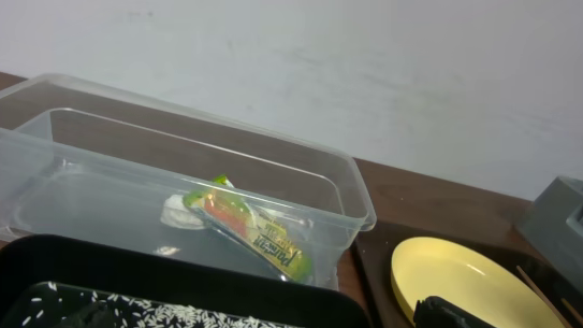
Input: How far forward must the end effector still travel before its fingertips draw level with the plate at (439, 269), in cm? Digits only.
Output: 25.6
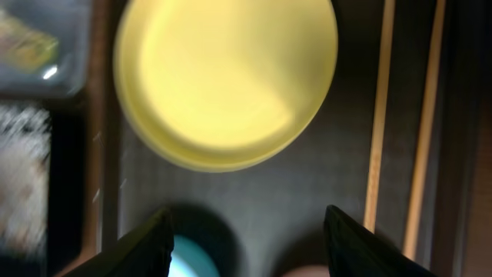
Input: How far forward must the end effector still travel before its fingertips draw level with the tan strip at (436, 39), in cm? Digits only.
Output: 11.9
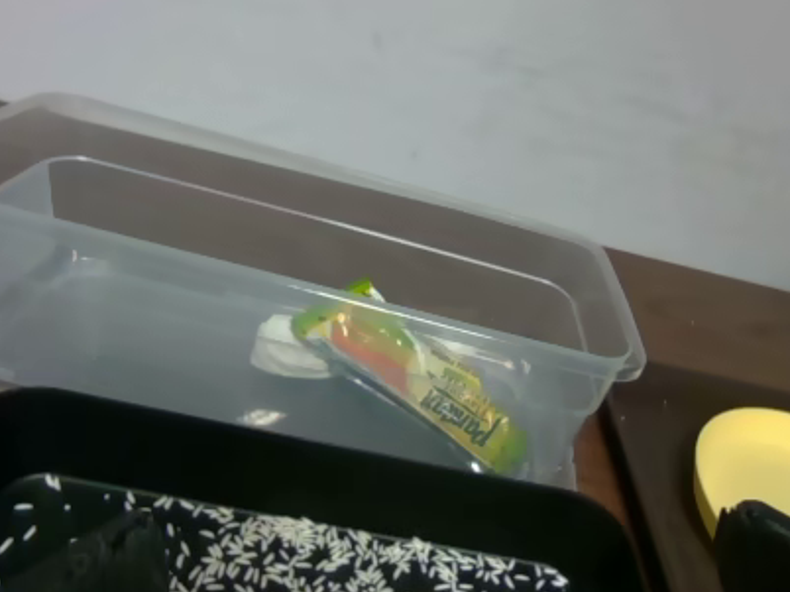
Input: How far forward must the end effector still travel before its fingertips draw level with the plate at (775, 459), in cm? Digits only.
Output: 25.2
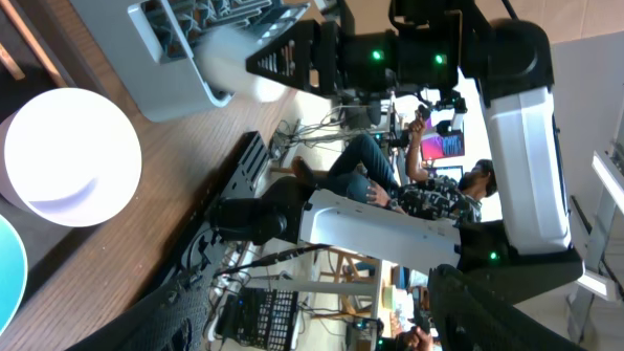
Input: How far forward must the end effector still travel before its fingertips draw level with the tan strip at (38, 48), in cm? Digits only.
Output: 24.5
